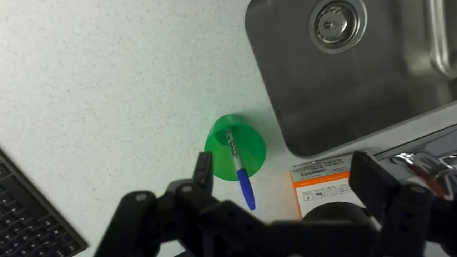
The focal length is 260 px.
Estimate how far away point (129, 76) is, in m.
0.356
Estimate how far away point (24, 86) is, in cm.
34.9
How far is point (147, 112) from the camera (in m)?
0.377
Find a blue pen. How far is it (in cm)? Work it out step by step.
Position in the image: (243, 177)
Edges: (228, 128), (253, 209)
Span in pixels = √((253 - 228)² + (209 - 128)²) = 85 px
Actual span ≈ 9.9 cm
Distance = focal length × actual span / span in pixels = 260 × 9.9 / 85 = 30.3 cm
